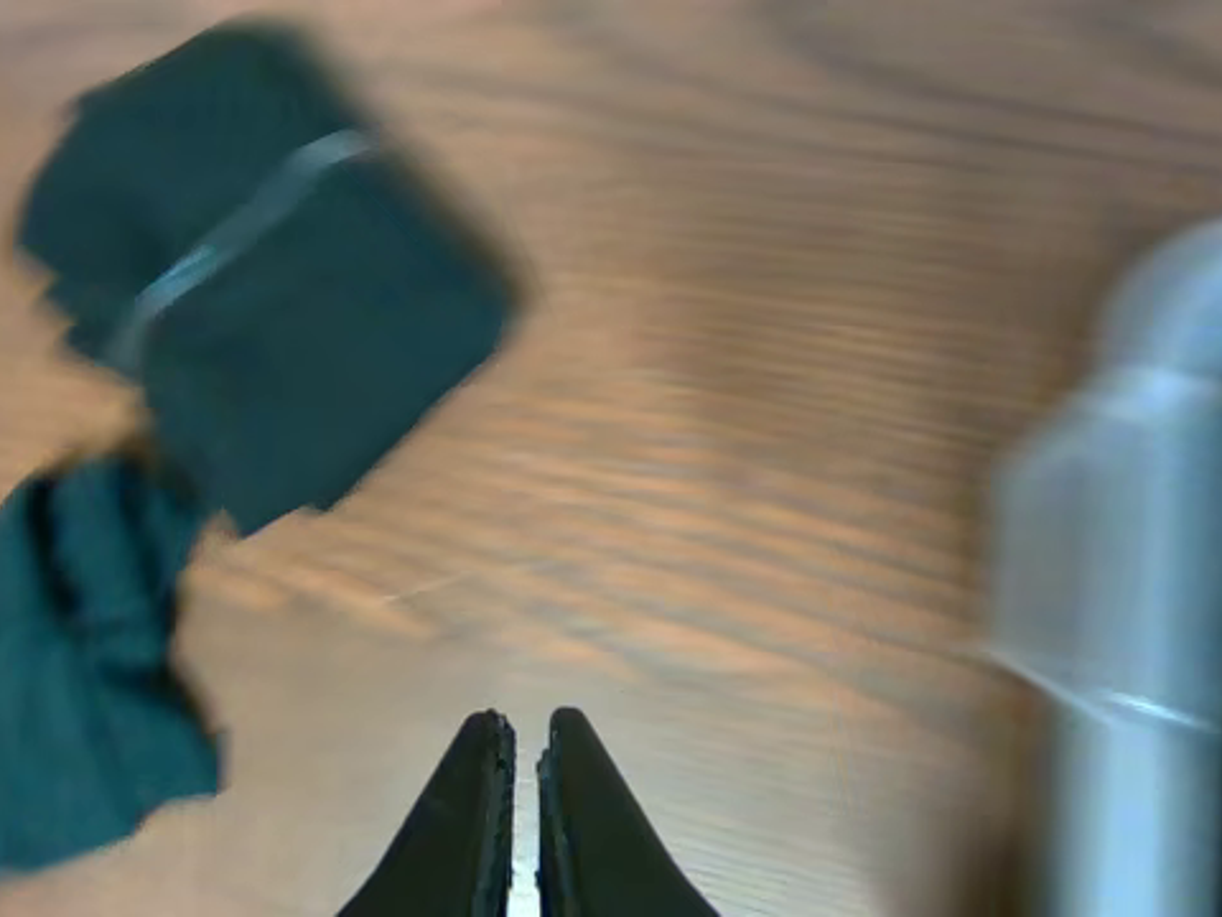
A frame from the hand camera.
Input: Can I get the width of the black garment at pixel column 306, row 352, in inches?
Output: Somewhere near 4.7 in.
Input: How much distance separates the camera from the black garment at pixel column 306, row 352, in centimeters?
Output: Maybe 28.6 cm.
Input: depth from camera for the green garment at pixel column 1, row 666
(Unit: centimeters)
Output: That's 29.4 cm.
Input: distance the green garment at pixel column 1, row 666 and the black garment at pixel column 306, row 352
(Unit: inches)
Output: Roughly 6.2 in.
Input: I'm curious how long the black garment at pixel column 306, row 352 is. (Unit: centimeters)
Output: 17.6 cm.
